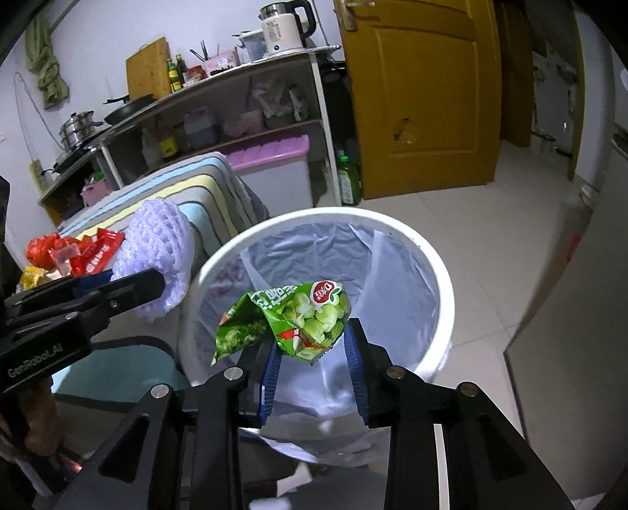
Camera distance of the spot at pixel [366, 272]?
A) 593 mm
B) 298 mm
B) 298 mm
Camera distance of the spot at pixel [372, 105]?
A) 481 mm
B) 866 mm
B) 866 mm
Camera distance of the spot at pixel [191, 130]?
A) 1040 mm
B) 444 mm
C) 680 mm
A) 1040 mm
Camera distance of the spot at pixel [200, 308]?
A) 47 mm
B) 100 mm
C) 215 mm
C) 215 mm
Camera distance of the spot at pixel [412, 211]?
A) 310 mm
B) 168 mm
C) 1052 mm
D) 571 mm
C) 1052 mm
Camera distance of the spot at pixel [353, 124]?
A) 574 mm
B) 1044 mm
B) 1044 mm
